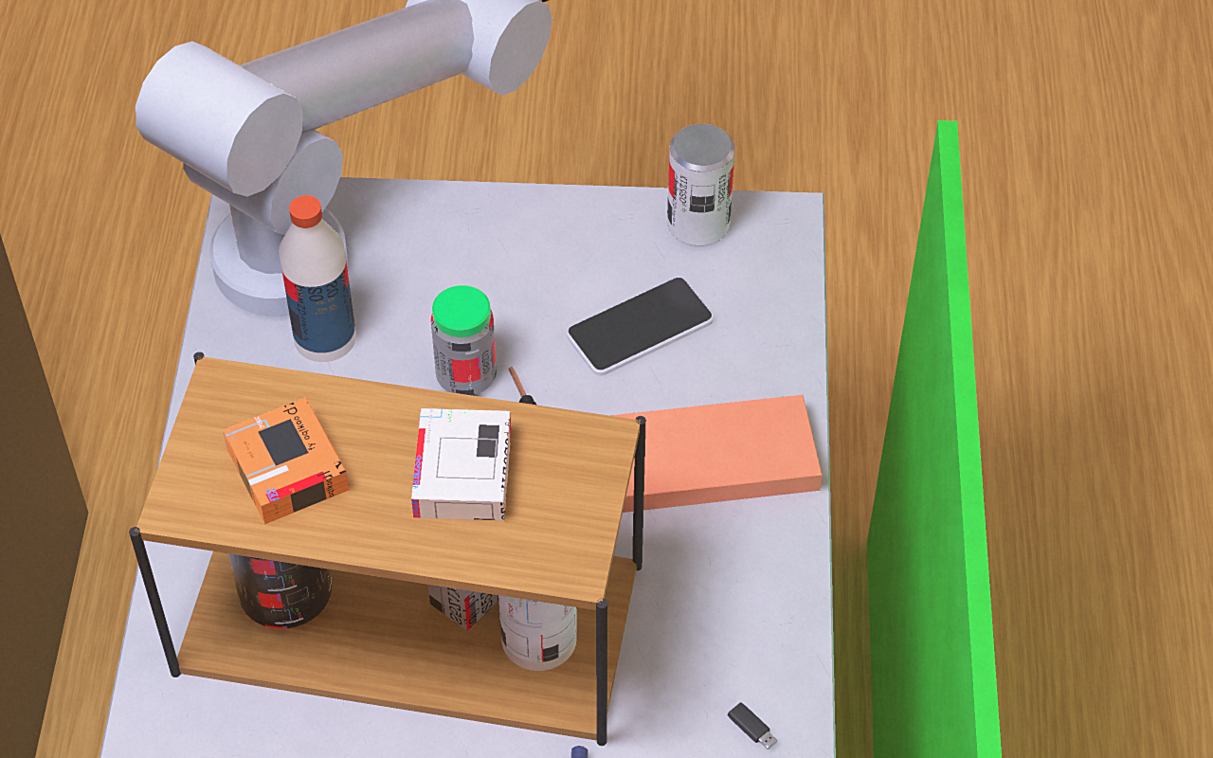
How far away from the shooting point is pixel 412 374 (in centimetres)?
227.9

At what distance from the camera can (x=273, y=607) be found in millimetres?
2050

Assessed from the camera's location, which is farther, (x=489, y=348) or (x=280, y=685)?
(x=489, y=348)

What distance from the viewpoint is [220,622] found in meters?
2.089

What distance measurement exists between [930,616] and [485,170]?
4.358ft

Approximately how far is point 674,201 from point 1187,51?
147.8cm

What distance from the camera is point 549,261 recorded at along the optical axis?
7.774ft

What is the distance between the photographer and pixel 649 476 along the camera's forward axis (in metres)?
2.171

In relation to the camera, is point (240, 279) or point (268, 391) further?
point (240, 279)

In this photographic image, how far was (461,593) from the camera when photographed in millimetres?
2036

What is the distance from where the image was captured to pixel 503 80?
2.346 meters

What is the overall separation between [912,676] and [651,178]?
3.813 ft

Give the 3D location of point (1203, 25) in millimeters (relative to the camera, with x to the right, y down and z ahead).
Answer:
(931, -552, 3560)

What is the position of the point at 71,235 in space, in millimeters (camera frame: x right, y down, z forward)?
(-771, -207, 3291)

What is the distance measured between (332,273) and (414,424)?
0.293 meters

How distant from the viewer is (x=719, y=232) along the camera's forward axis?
7.782ft

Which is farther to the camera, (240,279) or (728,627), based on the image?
(240,279)
